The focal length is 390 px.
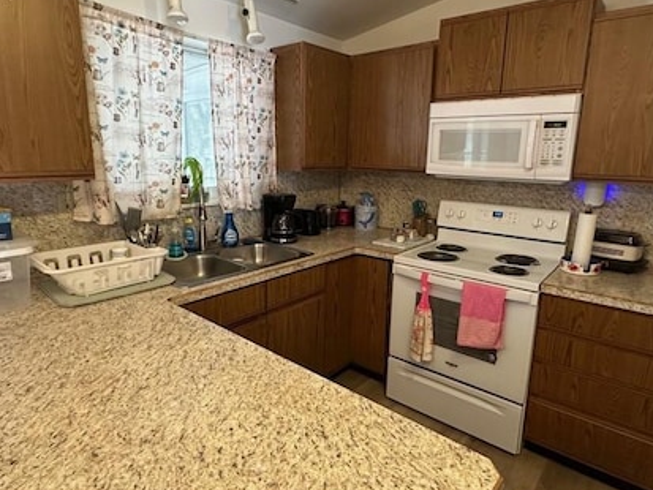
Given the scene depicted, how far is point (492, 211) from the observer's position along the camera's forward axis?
229 centimetres

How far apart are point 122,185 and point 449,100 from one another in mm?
1745

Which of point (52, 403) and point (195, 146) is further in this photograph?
point (195, 146)

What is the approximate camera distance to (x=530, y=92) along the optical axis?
1.87 m

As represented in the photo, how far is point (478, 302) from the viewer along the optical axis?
6.02ft

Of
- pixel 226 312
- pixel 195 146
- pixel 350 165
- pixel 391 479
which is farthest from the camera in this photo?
pixel 350 165

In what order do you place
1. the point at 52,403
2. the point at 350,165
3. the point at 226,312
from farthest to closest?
1. the point at 350,165
2. the point at 226,312
3. the point at 52,403

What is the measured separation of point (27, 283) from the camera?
4.55 ft

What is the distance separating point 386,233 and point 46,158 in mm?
2020

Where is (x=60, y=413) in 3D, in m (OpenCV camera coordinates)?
(-0.55, 0.35, 0.82)

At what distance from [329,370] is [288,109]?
1644 mm

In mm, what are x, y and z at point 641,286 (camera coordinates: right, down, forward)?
(1365, 177, 1693)

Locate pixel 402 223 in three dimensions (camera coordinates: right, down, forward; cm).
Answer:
(55, -16, 285)

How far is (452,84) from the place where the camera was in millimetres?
2088

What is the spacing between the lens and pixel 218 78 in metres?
2.17

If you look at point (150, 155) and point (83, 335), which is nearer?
point (83, 335)

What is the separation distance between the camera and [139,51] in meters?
1.81

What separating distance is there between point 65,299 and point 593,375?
2121 millimetres

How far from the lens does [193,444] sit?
29.1 inches

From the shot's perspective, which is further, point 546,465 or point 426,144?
point 426,144

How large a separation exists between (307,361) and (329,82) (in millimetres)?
1718

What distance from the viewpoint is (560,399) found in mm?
1784

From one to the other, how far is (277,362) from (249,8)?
1.76 m
